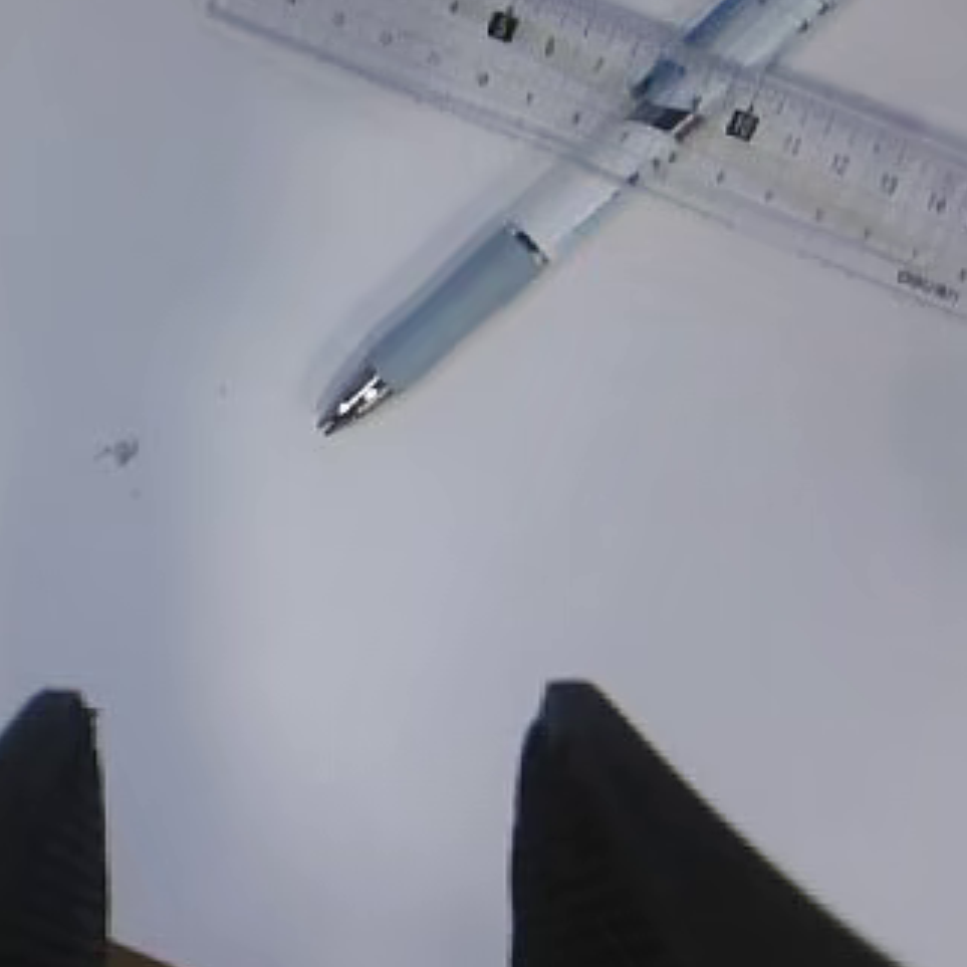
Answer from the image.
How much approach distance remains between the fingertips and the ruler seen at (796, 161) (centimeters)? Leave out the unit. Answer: 18
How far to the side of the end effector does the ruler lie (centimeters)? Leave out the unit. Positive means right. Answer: +10
